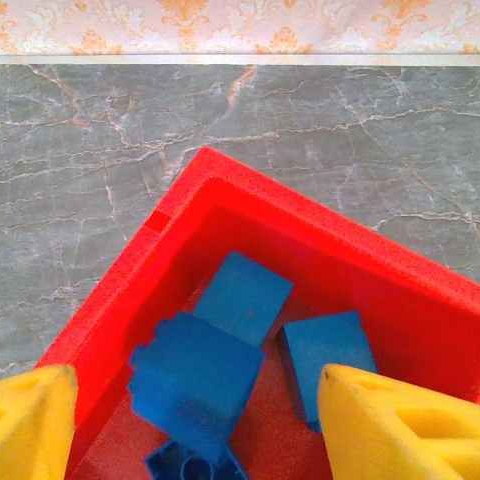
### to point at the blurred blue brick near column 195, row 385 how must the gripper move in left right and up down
0.0 inches to the left; 1.4 inches down

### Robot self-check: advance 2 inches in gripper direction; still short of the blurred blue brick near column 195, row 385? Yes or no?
No

